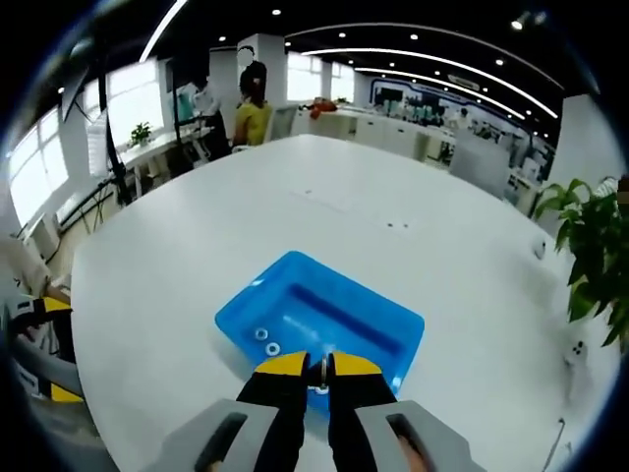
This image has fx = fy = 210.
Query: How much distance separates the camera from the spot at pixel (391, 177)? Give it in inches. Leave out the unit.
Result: 22.1
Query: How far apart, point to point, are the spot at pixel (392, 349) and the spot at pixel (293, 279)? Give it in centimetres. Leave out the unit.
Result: 14.1
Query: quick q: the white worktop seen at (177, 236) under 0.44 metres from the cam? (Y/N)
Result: Y.
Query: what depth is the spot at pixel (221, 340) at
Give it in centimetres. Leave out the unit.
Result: 20.0
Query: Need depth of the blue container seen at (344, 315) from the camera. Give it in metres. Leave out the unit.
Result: 0.227
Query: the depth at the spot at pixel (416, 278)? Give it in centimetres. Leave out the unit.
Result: 27.9
